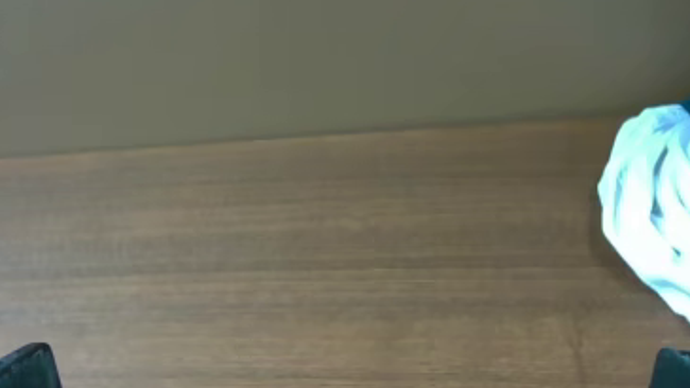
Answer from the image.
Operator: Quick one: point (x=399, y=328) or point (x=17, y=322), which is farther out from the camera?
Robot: Point (x=17, y=322).
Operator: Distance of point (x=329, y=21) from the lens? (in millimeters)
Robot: 578 millimeters.
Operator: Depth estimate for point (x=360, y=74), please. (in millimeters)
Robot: 604 millimeters.
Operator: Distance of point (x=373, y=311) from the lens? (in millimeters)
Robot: 393 millimeters.
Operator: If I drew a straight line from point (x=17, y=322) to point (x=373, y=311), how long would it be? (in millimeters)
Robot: 247 millimeters.
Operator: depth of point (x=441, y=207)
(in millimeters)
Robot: 487 millimeters.
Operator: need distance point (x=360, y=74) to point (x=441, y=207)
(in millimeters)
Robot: 185 millimeters.
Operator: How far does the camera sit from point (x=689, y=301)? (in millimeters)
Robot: 345 millimeters.
